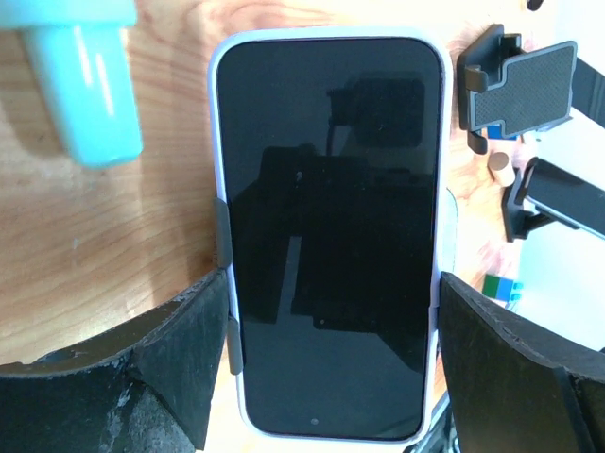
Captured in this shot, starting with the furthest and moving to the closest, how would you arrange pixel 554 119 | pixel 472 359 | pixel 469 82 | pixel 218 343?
pixel 554 119, pixel 469 82, pixel 218 343, pixel 472 359

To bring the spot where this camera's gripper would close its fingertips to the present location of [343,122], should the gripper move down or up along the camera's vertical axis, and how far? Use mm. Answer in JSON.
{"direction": "up", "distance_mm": 51}

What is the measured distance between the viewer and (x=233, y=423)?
20.8cm

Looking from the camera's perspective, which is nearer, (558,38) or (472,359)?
(472,359)

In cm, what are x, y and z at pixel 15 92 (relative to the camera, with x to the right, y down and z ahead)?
(-7.8, -3.6, 11.8)

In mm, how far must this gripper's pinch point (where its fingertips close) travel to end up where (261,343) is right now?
36

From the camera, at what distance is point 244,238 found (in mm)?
140

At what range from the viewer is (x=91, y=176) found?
0.446 feet

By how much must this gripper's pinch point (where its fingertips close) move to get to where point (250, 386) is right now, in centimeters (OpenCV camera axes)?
(-3.2, 4.2, 0.7)

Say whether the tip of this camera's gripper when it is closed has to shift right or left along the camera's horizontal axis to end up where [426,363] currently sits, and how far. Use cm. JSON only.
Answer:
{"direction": "right", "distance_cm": 3.2}

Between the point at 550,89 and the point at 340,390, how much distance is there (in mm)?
317

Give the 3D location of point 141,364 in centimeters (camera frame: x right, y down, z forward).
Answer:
(-2.9, 2.6, 7.7)

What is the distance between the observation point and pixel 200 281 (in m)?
0.130

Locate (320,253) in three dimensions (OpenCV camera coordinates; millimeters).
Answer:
(6, 9, 137)

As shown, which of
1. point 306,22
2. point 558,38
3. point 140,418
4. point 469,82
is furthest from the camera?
point 558,38

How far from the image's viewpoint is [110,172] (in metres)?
0.140

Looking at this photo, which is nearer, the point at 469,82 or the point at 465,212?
the point at 469,82

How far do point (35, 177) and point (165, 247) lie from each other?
5.0 cm

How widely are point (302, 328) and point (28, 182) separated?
0.095 metres

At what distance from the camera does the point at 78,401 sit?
0.194 feet

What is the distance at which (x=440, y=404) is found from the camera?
1.549 ft

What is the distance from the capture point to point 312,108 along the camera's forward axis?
0.409 ft

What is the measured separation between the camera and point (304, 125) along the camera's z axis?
0.127 meters

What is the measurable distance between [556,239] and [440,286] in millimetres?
749

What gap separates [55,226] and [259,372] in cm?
8.4

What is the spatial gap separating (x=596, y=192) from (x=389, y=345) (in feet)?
1.800

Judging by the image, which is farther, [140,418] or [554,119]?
[554,119]
